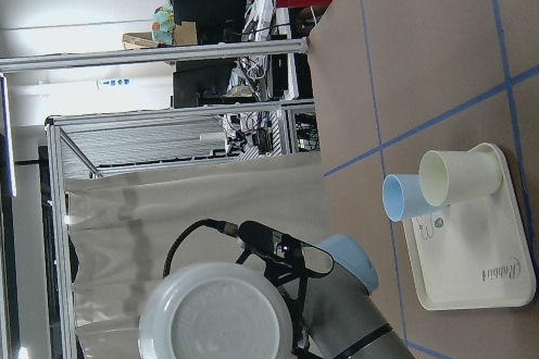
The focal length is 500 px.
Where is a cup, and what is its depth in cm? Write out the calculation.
Position in the image: (454, 176)
Opposite edges: (461, 151), (461, 200)
Size in pixels = 200 - 151 = 49 px
Physical size ≈ 6.5 cm
Distance from the camera = focal length × physical size / size in pixels = 500 × 6.5 / 49 = 66.3 cm
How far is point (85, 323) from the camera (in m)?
1.93
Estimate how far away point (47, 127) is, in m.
2.03
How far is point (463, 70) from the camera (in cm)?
73.3
